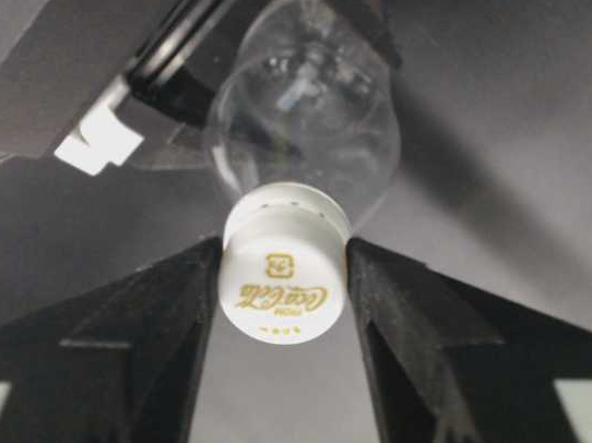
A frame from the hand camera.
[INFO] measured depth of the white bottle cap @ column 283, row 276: 16 cm
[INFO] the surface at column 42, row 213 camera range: 40 cm
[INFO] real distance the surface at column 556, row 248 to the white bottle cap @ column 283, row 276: 27 cm
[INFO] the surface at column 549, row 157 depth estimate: 36 cm
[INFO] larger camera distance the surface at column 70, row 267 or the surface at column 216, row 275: the surface at column 70, row 267
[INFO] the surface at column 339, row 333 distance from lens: 43 cm
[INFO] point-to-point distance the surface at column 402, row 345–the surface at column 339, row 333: 32 cm
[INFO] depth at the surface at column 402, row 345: 11 cm
